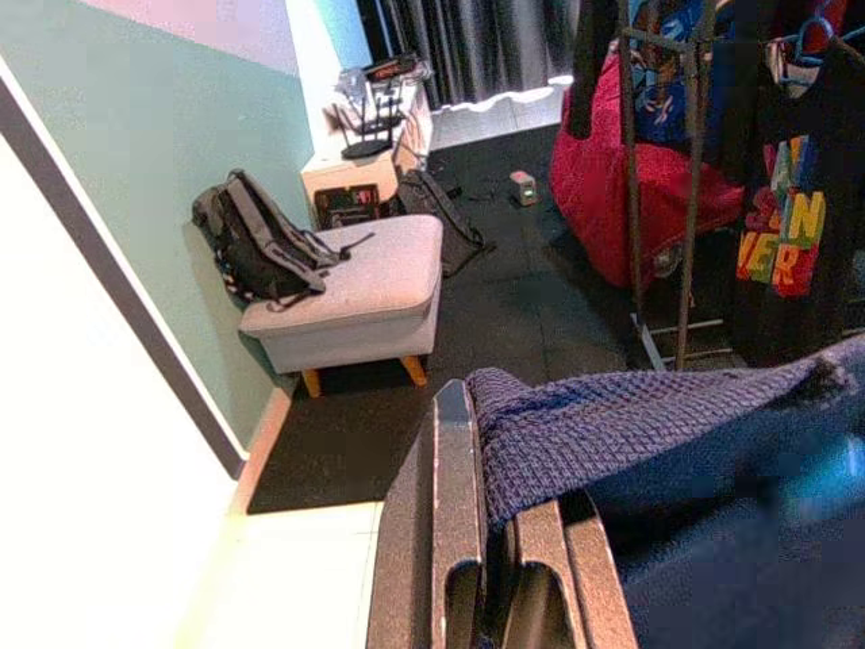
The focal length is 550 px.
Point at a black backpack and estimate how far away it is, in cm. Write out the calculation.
Pixel: (258, 249)
Edges: (195, 202), (325, 289)
Apparent span = sqrt((325 - 195)^2 + (289 - 202)^2) = 156 px
Actual span: about 34.3 cm
Depth = focal length * actual span / apparent span = 550 * 34.3 / 156 = 120.9 cm
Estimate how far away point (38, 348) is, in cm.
83.1
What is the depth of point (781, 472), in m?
0.089
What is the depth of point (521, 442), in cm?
7.5
